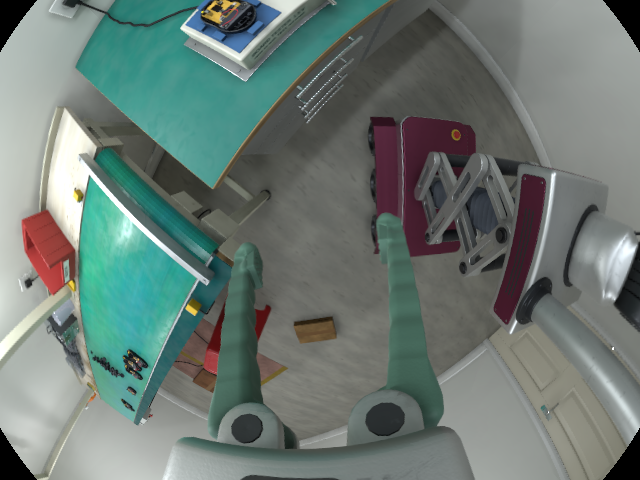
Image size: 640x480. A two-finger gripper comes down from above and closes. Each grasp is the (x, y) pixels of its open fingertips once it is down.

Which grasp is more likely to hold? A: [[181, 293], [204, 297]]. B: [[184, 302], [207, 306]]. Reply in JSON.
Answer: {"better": "B", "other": "slips"}

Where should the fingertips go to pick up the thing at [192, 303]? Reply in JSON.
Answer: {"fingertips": [[182, 302], [209, 305]]}

